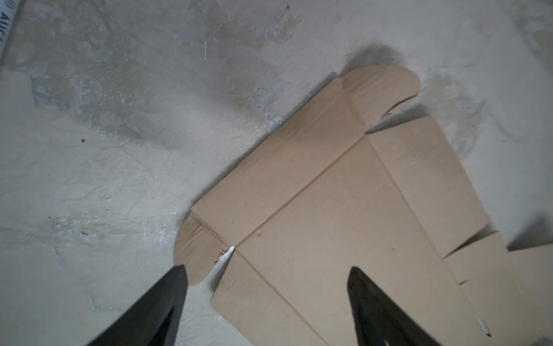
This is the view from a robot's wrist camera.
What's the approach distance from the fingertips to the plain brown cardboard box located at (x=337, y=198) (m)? The plain brown cardboard box located at (x=337, y=198): 0.07 m.
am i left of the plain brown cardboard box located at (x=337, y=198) Yep
